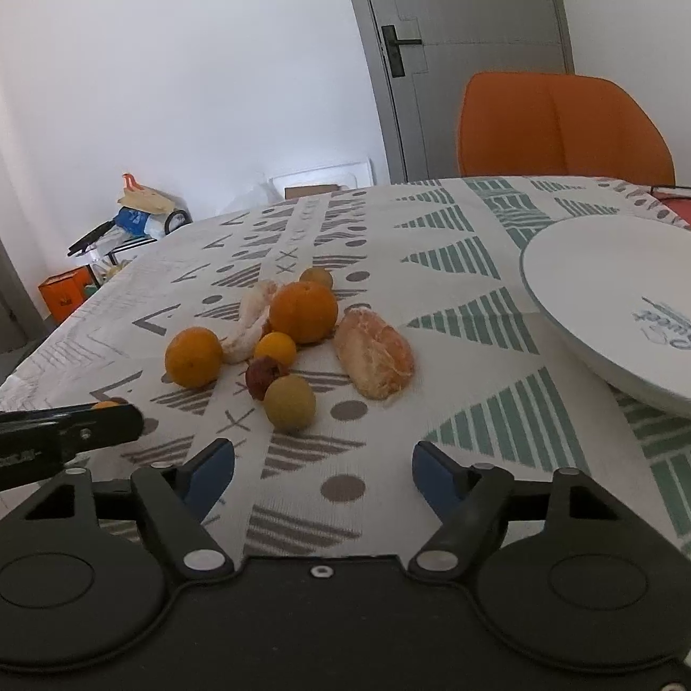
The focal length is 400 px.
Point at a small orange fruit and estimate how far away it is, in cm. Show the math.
Position in the image: (193, 353)
Edges: (193, 327), (193, 388)
Span in the image = 388 − 327 = 61 px
True span ≈ 3.8 cm
Depth = focal length × true span ÷ span in the image = 400 × 3.8 ÷ 61 = 24.9 cm
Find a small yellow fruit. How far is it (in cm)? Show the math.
Position in the image: (276, 344)
Edges: (258, 342), (296, 354)
Span in the image = √((296 − 258)² + (354 − 342)²) = 40 px
True span ≈ 2.4 cm
Depth = focal length × true span ÷ span in the image = 400 × 2.4 ÷ 40 = 24.0 cm
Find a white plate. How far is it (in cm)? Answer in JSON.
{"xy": [639, 296], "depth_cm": 20.9}
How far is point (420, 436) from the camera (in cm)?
17.9
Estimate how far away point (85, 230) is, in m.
2.007
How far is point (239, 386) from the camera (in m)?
0.241
